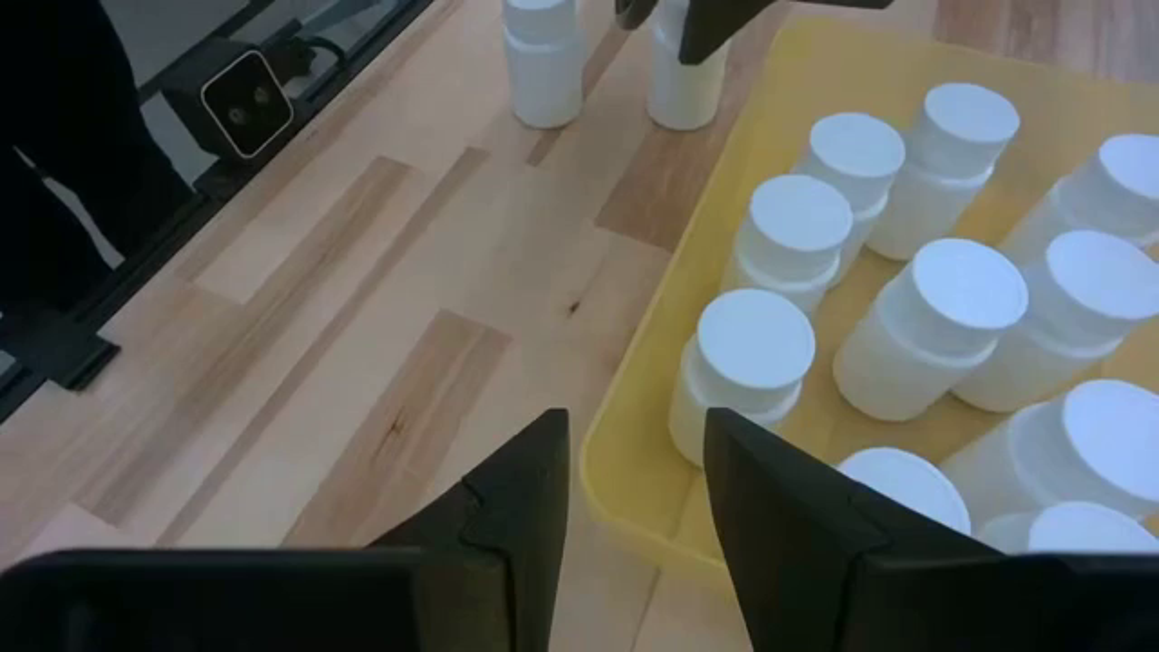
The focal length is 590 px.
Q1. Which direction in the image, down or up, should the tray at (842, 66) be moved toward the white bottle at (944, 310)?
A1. down

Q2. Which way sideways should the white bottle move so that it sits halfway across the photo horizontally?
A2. left

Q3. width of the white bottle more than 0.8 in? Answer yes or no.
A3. yes

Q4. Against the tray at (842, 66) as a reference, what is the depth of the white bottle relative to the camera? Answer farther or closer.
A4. closer

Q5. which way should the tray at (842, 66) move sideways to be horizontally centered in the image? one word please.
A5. left

